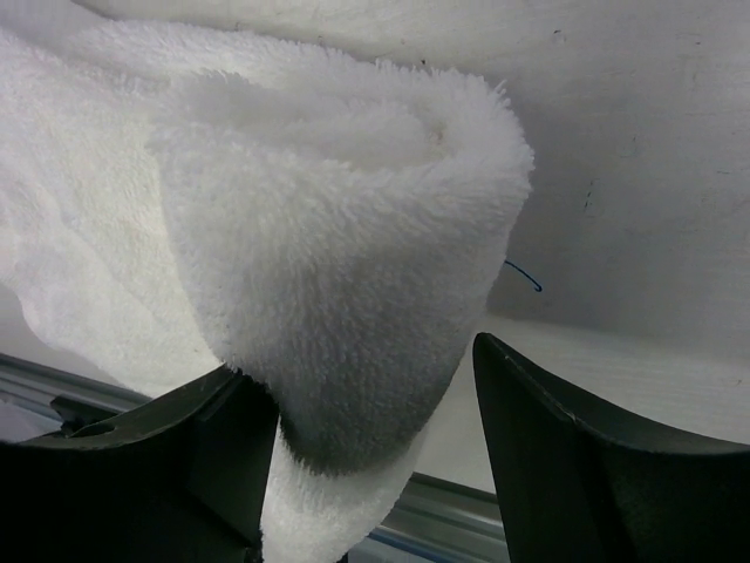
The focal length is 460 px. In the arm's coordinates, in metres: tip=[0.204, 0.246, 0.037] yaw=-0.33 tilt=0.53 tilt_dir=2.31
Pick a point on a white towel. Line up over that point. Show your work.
White towel: pixel (287, 211)
Where the gripper would land: (380, 344)
Offset right in the picture ≈ -0.004 m
Offset up in the picture ≈ 0.061 m
Picture right, in the arm's axes = (cos(yaw), sin(yaw)) = (cos(-0.33), sin(-0.33)) = (0.946, -0.324)
Picture up, in the arm's axes = (-sin(yaw), cos(yaw)) = (0.324, 0.946)
Move = offset right × picture right + offset up × picture up = -0.004 × (0.946, -0.324) + 0.061 × (0.324, 0.946) = (0.016, 0.059) m
New position = tip + move = (0.204, 0.246) + (0.016, 0.059) = (0.220, 0.305) m
Length of the move = √(0.016² + 0.059²) = 0.061 m
Lined up to begin with (within 0.02 m)? 0.061 ≥ 0.02, so no
